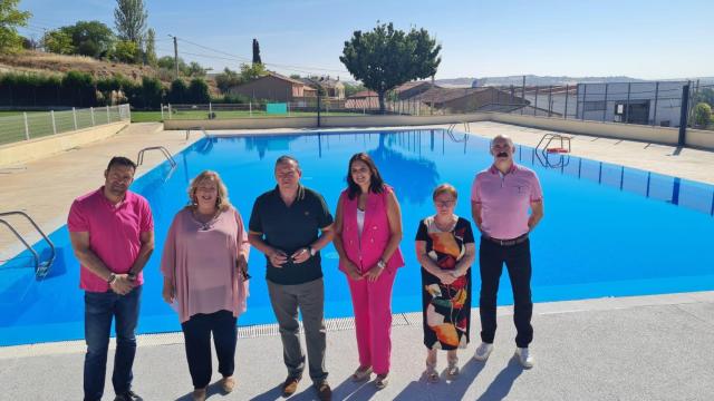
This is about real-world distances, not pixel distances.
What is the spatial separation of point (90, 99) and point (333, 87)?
4181 centimetres

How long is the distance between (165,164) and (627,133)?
17176 millimetres

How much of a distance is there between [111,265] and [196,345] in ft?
2.29

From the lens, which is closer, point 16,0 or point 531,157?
point 531,157

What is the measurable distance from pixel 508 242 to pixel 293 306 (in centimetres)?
151

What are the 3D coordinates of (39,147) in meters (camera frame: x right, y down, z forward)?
(-9.75, -1.63, 15.70)

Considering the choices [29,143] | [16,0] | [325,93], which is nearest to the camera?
[29,143]

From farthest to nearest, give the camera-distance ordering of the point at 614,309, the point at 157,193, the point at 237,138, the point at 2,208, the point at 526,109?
the point at 526,109, the point at 237,138, the point at 157,193, the point at 2,208, the point at 614,309

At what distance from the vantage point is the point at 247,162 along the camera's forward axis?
57.3ft

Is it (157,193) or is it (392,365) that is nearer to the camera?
(392,365)

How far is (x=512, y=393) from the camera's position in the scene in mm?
3156

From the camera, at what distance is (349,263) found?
327cm

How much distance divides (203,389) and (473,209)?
2.18 meters

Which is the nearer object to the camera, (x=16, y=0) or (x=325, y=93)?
(x=16, y=0)

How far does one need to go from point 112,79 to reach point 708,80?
37301 mm

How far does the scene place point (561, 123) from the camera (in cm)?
2430

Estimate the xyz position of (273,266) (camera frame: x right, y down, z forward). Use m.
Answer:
(-0.51, 0.41, 3.15)

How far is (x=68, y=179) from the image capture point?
38.8ft

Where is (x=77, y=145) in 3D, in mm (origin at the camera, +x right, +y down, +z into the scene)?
(-10336, -2042, 18906)

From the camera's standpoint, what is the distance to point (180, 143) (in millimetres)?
20578

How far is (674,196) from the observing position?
1078 centimetres

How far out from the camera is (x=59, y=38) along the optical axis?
64.6 metres

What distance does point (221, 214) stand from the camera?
3.07 meters
